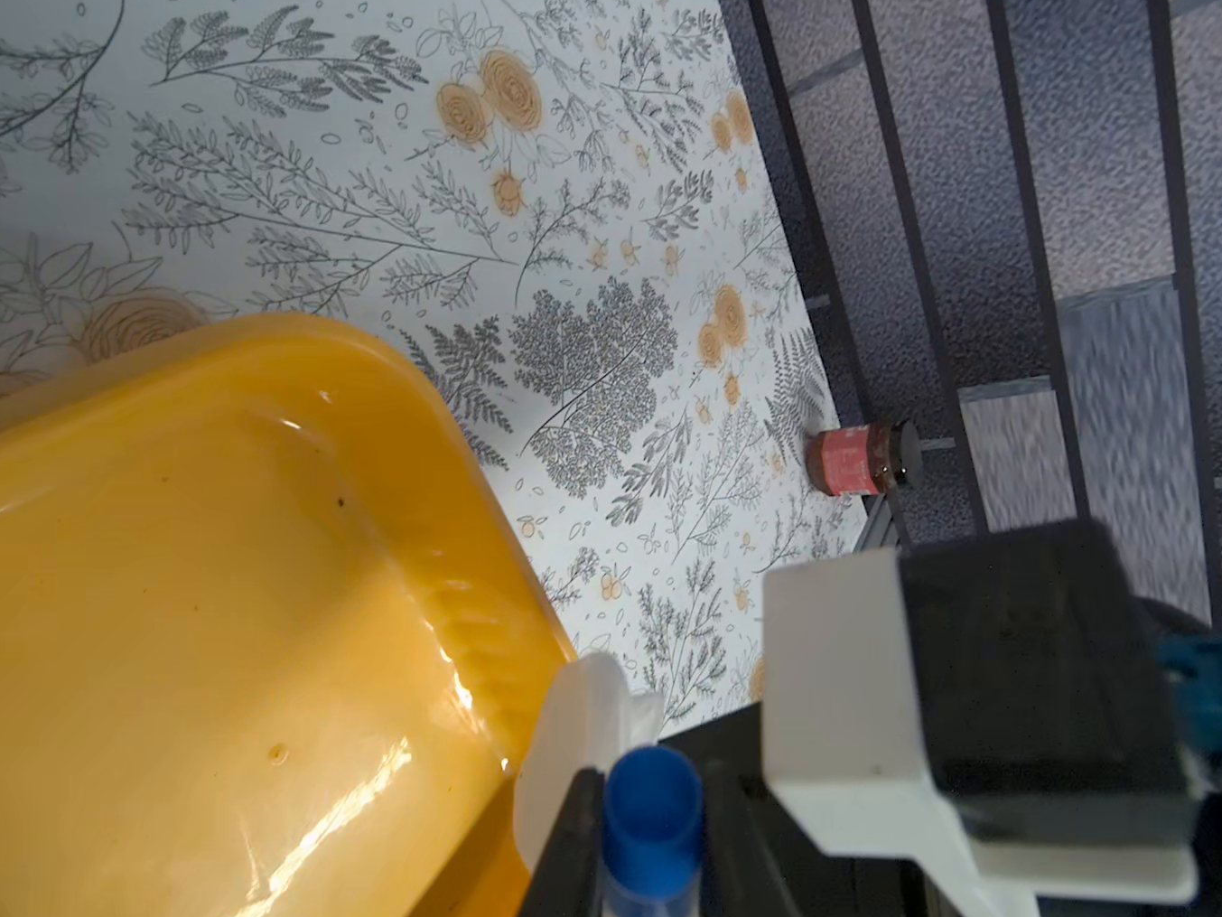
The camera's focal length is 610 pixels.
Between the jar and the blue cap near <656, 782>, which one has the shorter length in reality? The blue cap.
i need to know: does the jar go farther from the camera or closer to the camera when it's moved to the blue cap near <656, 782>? Closer.
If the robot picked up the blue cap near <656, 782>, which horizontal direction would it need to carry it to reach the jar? Right.
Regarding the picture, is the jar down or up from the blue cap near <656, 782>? Up.
